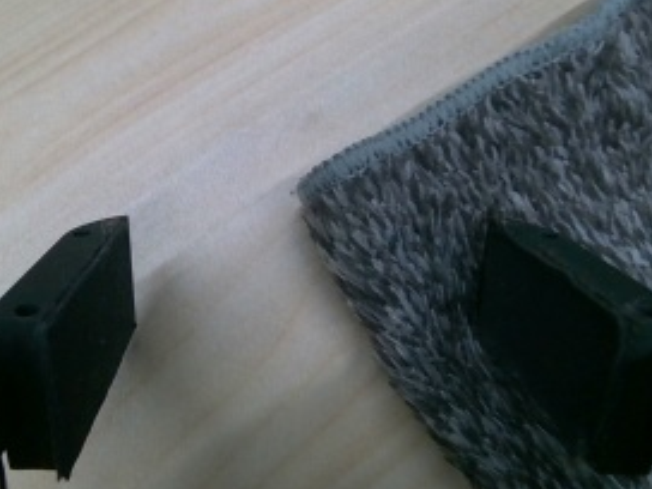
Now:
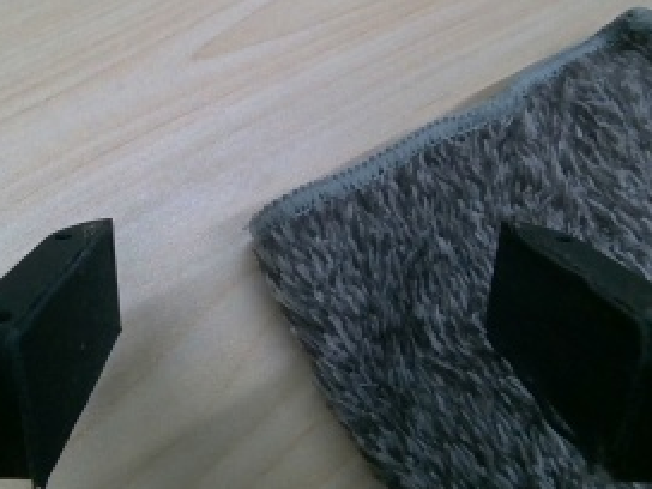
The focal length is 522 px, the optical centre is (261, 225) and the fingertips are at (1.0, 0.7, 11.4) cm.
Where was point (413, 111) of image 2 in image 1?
[479, 29]
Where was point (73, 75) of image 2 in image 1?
[105, 26]
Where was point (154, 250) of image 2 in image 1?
[197, 201]
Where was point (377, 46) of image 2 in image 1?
out of view
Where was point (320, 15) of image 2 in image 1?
out of view
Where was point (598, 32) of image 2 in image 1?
out of view
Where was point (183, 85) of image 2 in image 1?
[218, 24]
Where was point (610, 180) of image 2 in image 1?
out of view
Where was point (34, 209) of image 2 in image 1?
[75, 167]
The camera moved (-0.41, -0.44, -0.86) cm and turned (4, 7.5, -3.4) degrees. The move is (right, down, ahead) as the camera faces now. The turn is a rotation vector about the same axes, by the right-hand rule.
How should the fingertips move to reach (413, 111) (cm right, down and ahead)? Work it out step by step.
Same point in image 1: (479, 29)
Lens distortion: small
Without the rotation = (479, 29) rotated by (-4, -7.5, 3.4) degrees = (408, 88)
Shift in y = 88 − 111 = -23 px
Pixels from centre = 88 − 225 = -137 px
Depth = (focal length × move down − pixels from centre × move ahead) ÷ shift = (522 × (-0.44) − (-137) × (-0.86)) ÷ (-23) = (-229.68 − 117.82) ÷ (-23) = -347.5 ÷ (-23) = 15.1 cm
Right of the camera = (x − centre x) × depth ÷ focal length = (413 − 261) × 15.1 ÷ 522 = 4.4 cm
Down from the camera = (y − centre y) × depth ÷ focal length = (111 − 225) × 15.1 ÷ 522 = -3.3 cm
Offset = (right, down, depth) − fingertips = (4.4, -3.3, 15.1) − (1.0, 0.7, 11.4) = (3.4, -4.0, 3.7) cm
Between the fingers? no
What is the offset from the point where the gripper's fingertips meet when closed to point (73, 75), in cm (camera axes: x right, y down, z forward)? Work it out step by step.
Same point in image 1: (105, 26)
Lens distortion: small
Without the rotation = (105, 26) rotated by (-4, -7.5, 3.4) degrees = (44, 47)
Shift in x = 44 − 73 = -29 px
Pixels from centre = 44 − 261 = -217 px
Depth = (focal length × move right − pixels from centre × move ahead) ÷ shift = (522 × (-0.41) − (-217) × (-0.86)) ÷ (-29) = (-214.02 − 186.62) ÷ (-29) = -400.64 ÷ (-29) = 13.8 cm
Right of the camera = (x − centre x) × depth ÷ focal length = (73 − 261) × 13.8 ÷ 522 = -5.0 cm
Down from the camera = (y − centre y) × depth ÷ focal length = (75 − 225) × 13.8 ÷ 522 = -4.0 cm
Offset = (right, down, depth) − fingertips = (-5.0, -4.0, 13.8) − (1.0, 0.7, 11.4) = (-6.0, -4.7, 2.4) cm
Between the fingers? no
